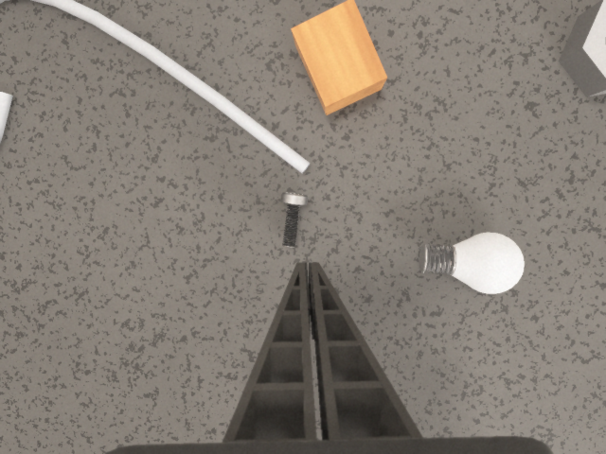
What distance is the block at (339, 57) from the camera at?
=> Estimated at 15.8 cm.
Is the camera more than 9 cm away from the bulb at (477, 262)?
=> Yes.
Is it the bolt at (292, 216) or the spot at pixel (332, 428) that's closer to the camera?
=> The spot at pixel (332, 428) is the nearer one.
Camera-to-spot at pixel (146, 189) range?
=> Estimated at 18.9 cm.
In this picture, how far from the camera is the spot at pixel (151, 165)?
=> 18.7 cm from the camera.
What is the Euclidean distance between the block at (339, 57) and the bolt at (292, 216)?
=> 6.5 cm
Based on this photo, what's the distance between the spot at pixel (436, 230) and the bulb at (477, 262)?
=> 2.6 cm or so.
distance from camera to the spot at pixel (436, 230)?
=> 18.1 cm or so.
